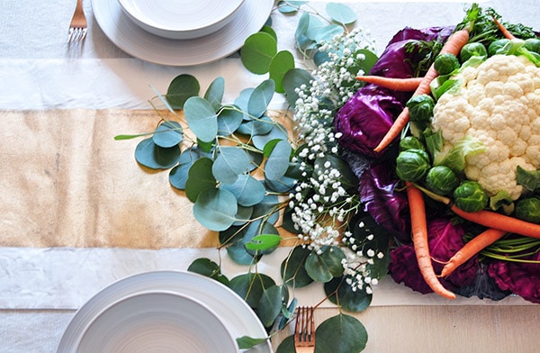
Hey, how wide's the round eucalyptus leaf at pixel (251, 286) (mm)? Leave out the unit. 54
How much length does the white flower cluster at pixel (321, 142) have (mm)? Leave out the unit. 311
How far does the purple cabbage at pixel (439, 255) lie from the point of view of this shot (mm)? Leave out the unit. 993
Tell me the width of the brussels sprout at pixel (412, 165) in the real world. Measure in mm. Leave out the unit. 39
